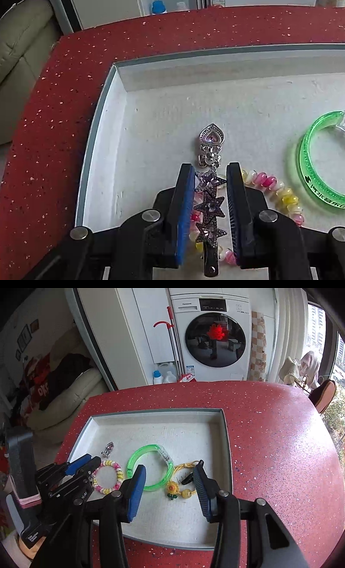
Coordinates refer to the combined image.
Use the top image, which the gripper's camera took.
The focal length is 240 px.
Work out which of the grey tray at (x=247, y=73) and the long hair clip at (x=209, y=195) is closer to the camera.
It looks like the long hair clip is nearer.
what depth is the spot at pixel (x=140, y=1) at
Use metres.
0.745 m or so.
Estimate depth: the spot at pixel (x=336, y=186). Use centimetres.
Somewhere near 13.3 cm.
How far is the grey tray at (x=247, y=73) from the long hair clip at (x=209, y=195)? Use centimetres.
11.5 cm
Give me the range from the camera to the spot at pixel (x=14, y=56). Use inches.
21.9 in or so.
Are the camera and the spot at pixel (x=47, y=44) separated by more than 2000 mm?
no
